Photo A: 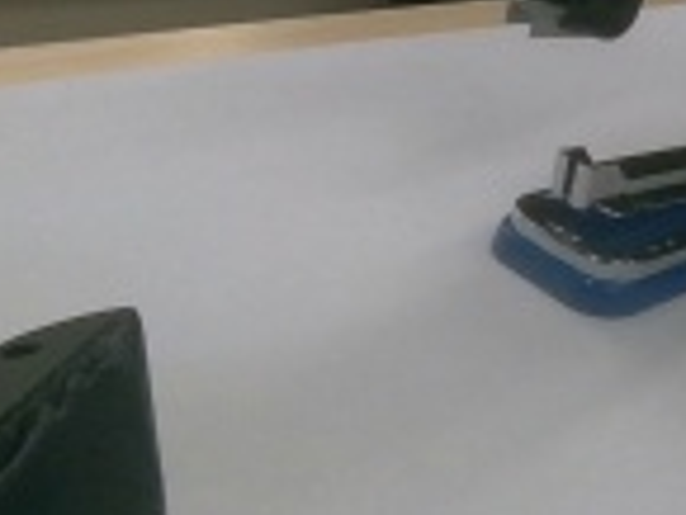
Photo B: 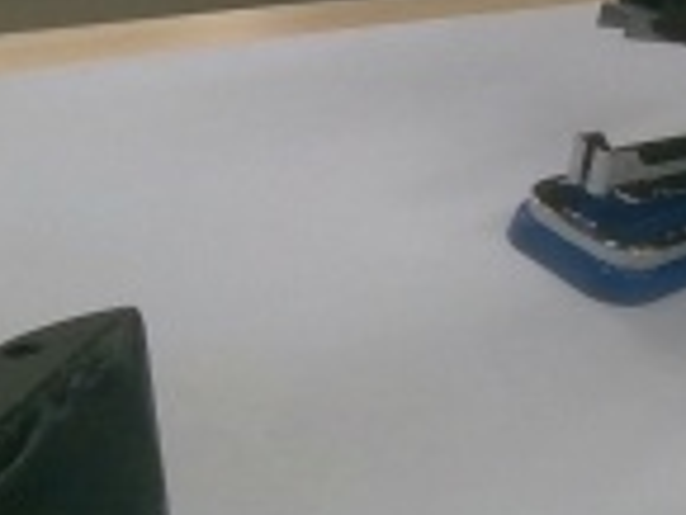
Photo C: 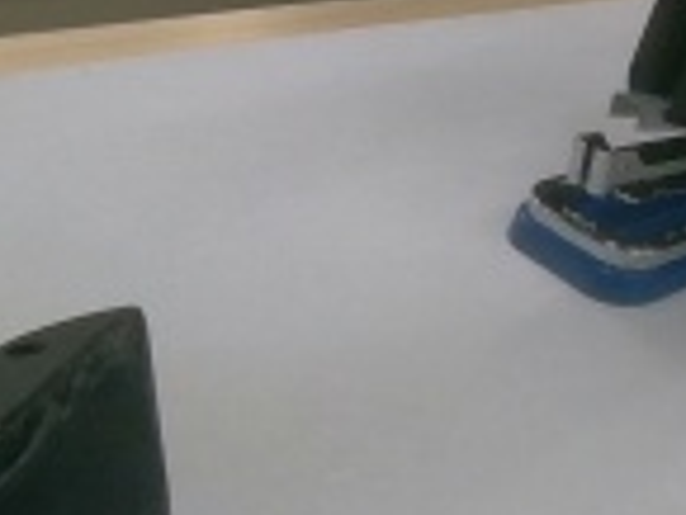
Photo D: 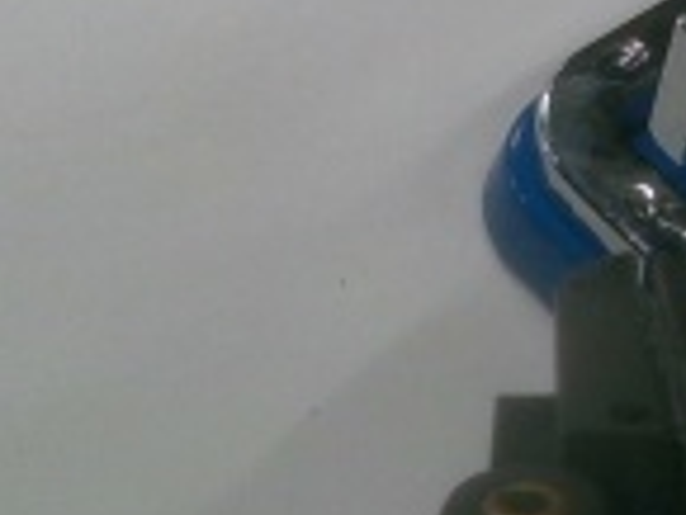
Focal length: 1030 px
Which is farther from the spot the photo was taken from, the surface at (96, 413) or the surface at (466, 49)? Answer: The surface at (466, 49).
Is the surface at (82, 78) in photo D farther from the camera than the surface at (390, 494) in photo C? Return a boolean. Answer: False
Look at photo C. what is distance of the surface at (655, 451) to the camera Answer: 9.3 inches.
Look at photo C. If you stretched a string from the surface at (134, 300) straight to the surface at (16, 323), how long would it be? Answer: 1.1 inches.
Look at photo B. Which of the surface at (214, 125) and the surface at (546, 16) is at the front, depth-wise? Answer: The surface at (214, 125).
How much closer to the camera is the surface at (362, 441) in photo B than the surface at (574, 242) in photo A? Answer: 2.7 inches.
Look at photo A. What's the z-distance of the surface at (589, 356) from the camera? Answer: 11.0 inches.
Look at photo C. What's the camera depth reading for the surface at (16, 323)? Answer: 10.6 inches.
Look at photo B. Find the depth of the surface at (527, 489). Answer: 8.8 inches.
